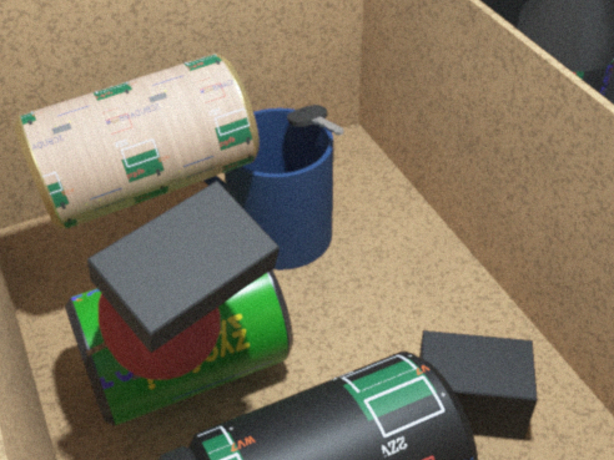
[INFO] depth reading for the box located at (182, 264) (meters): 0.343
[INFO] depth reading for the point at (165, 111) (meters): 0.429
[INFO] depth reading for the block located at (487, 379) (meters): 0.418
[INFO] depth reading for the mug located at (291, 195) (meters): 0.489
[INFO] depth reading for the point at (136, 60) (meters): 0.529
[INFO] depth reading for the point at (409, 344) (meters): 0.487
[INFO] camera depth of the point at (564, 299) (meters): 0.457
